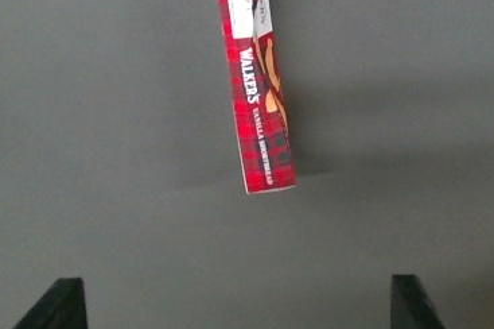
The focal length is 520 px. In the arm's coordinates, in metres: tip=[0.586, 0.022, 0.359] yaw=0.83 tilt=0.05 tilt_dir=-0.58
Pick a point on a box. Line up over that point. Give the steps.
Box: at (255, 76)
Where the gripper would land: (253, 103)
Error right in the picture ≈ 0.002 m
Error up in the picture ≈ 0.023 m
Picture right, in the arm's axes = (cos(yaw), sin(yaw)) = (cos(0.83), sin(0.83)) = (0.675, 0.738)
Picture up, in the arm's axes = (-sin(yaw), cos(yaw)) = (-0.738, 0.675)
Move = error right * picture right + error up * picture up = 0.002 * (0.675, 0.738) + 0.023 * (-0.738, 0.675) = (-0.016, 0.017) m
New position = tip + move = (0.586, 0.022) + (-0.016, 0.017) = (0.570, 0.039) m
Distance to move = sqrt((-0.016)^2 + 0.017^2) = 0.023 m
Lined up before the move (within 0.02 m)? 0.023 >= 0.02, so no
